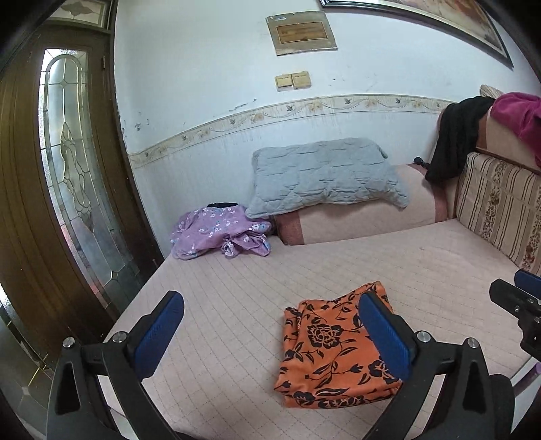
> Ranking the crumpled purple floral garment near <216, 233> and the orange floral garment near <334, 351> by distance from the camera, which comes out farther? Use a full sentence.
Of the crumpled purple floral garment near <216, 233> and the orange floral garment near <334, 351>, the one sitting further away is the crumpled purple floral garment.
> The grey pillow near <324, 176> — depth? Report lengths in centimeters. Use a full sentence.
Looking through the camera, the grey pillow near <324, 176> is about 71.9 cm away.
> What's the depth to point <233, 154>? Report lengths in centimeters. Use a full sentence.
The distance between the camera and point <233, 154> comes out to 101.9 cm.
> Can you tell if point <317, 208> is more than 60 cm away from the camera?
yes
